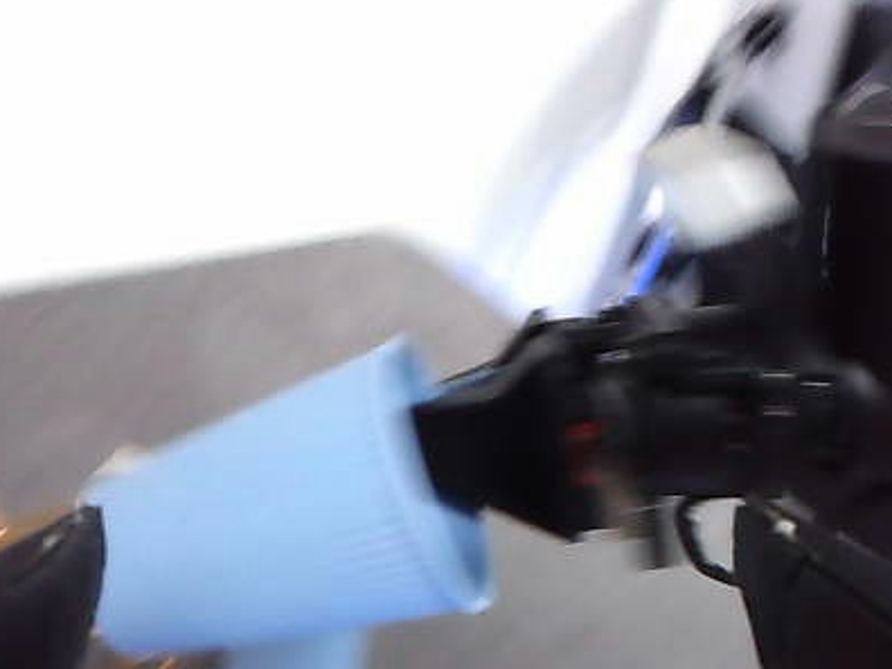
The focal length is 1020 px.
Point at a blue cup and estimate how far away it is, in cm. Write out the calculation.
Pixel: (291, 519)
Edges: (264, 401), (299, 635)
Apparent size = sqrt((299 - 264)**2 + (635 - 401)**2) = 237 px
Real size ~ 8.4 cm
Depth = focal length * real size / apparent size = 1020 * 8.4 / 237 = 36.2 cm
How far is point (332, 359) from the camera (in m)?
0.962
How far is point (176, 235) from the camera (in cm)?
105.8
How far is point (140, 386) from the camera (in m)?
0.851
